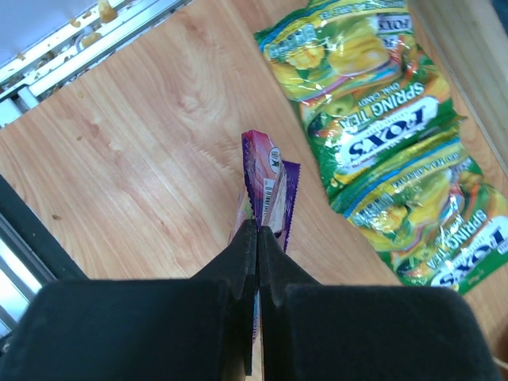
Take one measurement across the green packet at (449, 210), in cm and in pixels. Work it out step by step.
True size ≈ 12.2 cm
Endpoints: (379, 256), (489, 185)
Size in pixels = √((489 − 379)² + (256 − 185)²) = 131 px
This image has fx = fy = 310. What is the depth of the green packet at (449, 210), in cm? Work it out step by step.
Depth = focal length × true size / size in pixels = 310 × 12.2 / 131 = 28.9 cm
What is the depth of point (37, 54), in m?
0.276
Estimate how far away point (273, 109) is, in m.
0.276
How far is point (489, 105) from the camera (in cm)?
27.0
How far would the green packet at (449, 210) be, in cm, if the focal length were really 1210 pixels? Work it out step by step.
Depth = focal length × true size / size in pixels = 1210 × 12.2 / 131 = 112.7 cm
